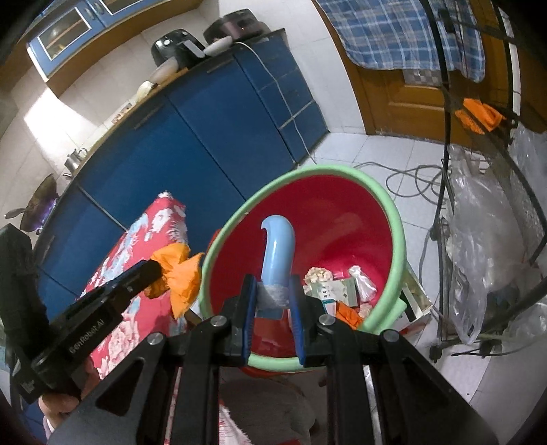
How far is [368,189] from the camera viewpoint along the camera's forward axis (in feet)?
0.671

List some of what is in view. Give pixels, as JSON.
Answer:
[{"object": "cable", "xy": [403, 174]}]

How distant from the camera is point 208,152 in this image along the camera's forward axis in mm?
822

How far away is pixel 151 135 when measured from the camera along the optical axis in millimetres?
636

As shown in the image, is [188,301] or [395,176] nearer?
[188,301]

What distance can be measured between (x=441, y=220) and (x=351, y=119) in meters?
0.887

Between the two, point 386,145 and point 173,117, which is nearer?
point 173,117

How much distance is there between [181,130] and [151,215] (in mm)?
464

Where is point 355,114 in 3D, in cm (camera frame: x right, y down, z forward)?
(49.9, -67.7, 107.0)

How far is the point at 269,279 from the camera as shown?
0.121 m

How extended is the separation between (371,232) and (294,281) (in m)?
0.210

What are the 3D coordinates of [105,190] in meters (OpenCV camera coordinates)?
(-0.602, -0.131, 0.575)

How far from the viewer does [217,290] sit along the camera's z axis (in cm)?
26.7

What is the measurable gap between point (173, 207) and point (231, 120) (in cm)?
61.0

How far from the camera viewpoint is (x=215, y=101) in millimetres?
757

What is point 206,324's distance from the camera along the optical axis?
73 mm

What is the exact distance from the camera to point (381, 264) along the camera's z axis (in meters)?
0.325

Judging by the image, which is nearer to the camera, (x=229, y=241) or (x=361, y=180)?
(x=361, y=180)
